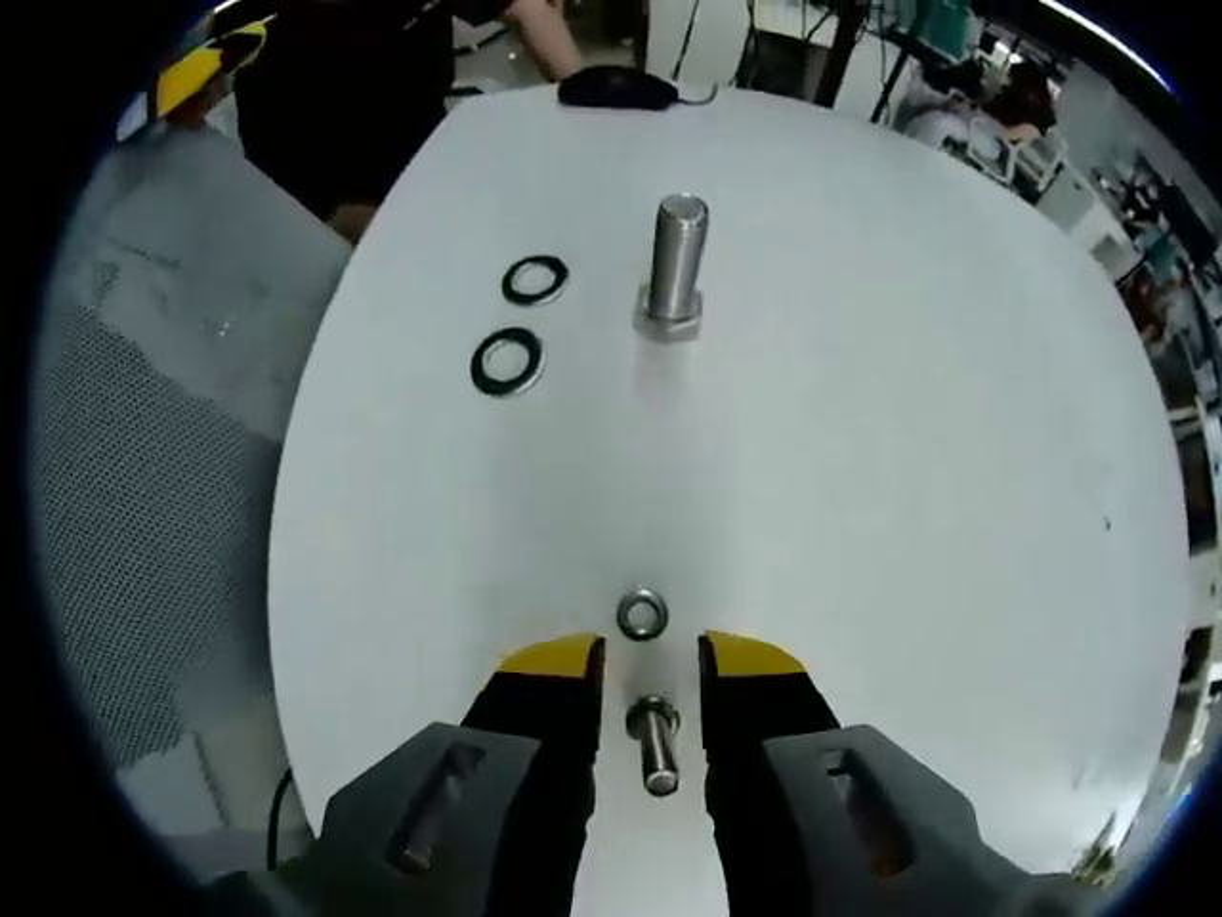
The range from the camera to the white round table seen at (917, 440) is 0.171 metres.
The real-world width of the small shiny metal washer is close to 0.019 metres.
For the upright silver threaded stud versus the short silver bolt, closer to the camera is the short silver bolt.
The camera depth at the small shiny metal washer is 0.147 metres.
